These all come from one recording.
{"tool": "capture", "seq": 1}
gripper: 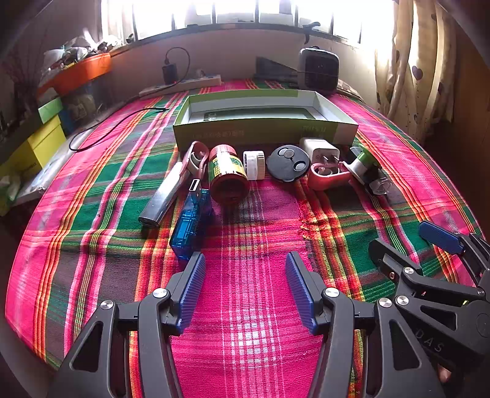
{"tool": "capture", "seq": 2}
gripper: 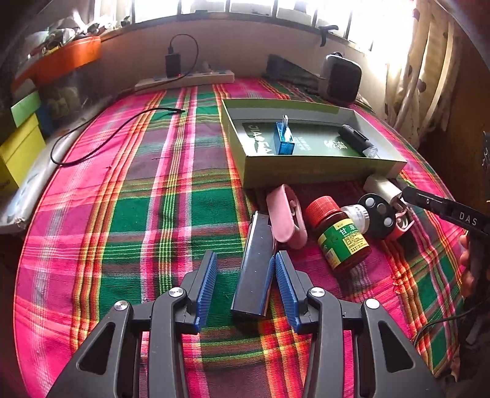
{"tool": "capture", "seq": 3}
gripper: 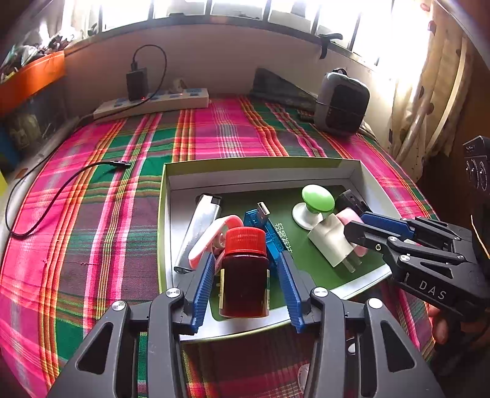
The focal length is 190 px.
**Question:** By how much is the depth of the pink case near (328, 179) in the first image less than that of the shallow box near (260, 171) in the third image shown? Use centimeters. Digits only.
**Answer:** 3.4

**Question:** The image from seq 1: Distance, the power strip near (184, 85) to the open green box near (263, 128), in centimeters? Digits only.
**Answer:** 41.5

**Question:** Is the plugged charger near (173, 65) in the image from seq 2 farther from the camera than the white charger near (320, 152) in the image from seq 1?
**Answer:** Yes.

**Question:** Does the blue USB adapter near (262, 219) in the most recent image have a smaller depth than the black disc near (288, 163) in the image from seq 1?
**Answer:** Yes.

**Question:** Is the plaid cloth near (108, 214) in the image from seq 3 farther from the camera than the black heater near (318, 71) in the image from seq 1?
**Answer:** No.

